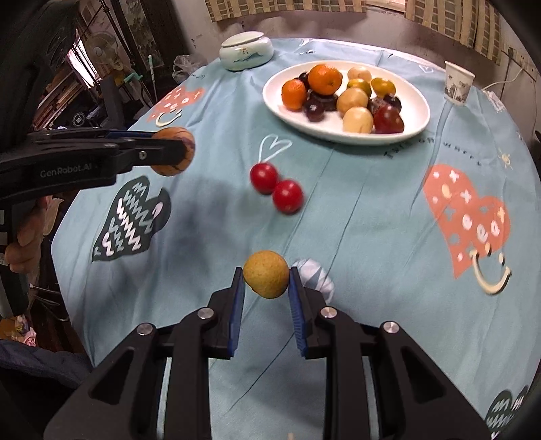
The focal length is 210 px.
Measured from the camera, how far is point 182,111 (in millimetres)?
350

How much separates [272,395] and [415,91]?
431mm

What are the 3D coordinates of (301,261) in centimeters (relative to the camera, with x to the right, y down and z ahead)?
(2.9, 3.5, 17.8)

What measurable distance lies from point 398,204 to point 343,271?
9.1 cm

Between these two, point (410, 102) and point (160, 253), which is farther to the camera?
point (410, 102)

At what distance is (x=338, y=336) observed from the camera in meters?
0.06

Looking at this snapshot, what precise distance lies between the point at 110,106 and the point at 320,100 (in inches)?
85.52

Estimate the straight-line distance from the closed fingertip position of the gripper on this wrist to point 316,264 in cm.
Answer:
6.1

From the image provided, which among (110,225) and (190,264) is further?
(110,225)

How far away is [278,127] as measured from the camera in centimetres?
26.2

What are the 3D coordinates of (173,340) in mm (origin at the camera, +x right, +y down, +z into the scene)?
(-34, 43, 60)

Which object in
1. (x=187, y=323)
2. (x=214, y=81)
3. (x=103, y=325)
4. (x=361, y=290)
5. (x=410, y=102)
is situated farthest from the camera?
(x=214, y=81)

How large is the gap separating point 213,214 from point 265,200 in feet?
0.19

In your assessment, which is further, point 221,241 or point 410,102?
point 410,102

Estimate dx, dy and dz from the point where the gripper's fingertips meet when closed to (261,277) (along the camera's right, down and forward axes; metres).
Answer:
(-0.005, -0.008, -0.025)

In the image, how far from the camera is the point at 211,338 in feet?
0.22

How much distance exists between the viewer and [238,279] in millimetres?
104

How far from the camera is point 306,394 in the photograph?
4.79 inches

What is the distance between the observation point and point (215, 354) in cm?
6.2

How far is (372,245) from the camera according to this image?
0.17 meters

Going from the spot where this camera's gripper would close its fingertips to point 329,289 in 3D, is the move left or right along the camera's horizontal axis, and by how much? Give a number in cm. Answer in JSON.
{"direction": "right", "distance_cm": 5.1}

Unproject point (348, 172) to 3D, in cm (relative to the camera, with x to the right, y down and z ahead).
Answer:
(8.7, -5.2, 20.8)

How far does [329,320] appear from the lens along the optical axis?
0.230 feet

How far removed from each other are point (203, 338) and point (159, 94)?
192.0 cm

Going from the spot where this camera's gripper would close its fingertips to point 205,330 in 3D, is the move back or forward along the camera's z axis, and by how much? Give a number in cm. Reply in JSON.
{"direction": "back", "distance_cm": 6.0}

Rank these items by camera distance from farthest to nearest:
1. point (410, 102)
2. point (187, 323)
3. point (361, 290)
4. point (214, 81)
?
point (214, 81)
point (410, 102)
point (361, 290)
point (187, 323)

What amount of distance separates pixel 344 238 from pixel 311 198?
5.1cm
